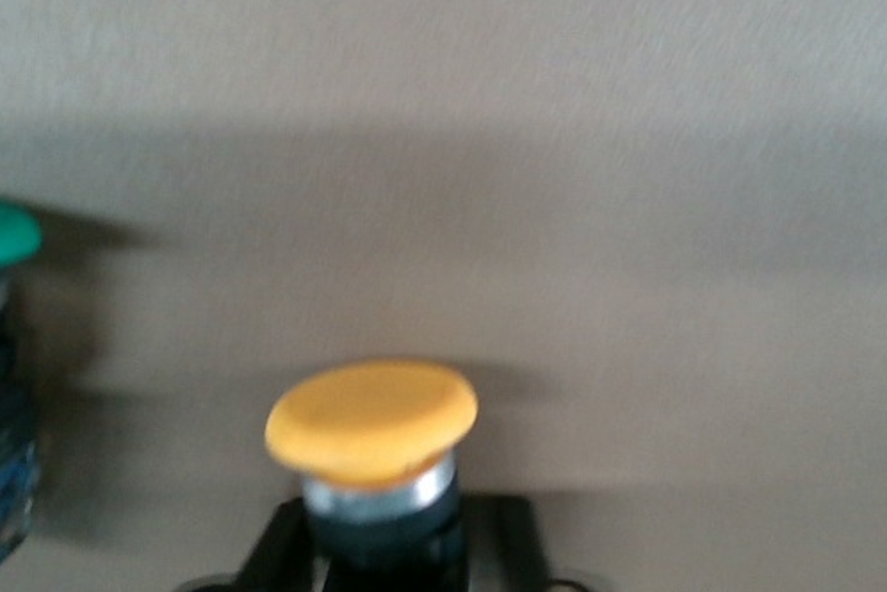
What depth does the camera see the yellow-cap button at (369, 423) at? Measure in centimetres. 12.2 centimetres
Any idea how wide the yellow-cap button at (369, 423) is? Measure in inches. 1.5 inches
